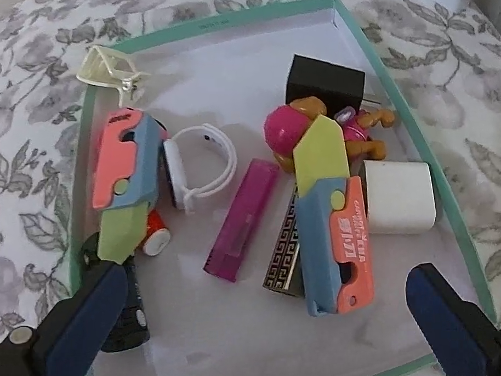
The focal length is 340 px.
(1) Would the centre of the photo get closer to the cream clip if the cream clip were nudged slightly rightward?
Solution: yes
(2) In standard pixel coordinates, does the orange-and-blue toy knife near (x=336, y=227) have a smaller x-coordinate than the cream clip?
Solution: no
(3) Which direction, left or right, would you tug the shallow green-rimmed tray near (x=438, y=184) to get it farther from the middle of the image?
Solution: right
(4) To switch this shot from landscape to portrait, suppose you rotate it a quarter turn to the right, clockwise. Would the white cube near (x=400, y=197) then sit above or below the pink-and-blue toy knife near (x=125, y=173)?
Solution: below
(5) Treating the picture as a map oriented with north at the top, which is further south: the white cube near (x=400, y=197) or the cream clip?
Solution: the white cube
